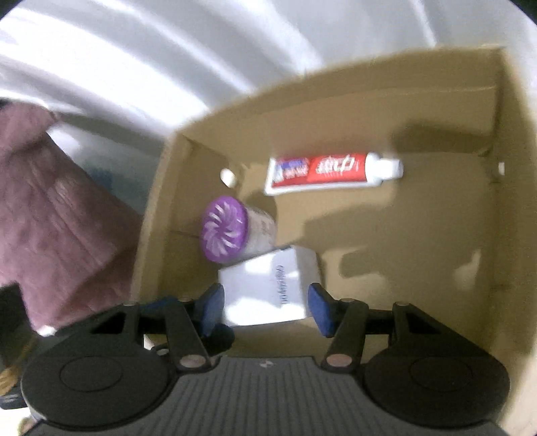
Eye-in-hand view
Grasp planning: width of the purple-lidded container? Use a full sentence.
To fit around the purple-lidded container, the fingers should spread 57mm.

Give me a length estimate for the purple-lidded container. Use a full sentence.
The longest measurement of the purple-lidded container is around 81mm.

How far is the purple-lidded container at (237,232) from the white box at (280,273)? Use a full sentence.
Going straight from the purple-lidded container at (237,232) to the white box at (280,273) covers 60mm.

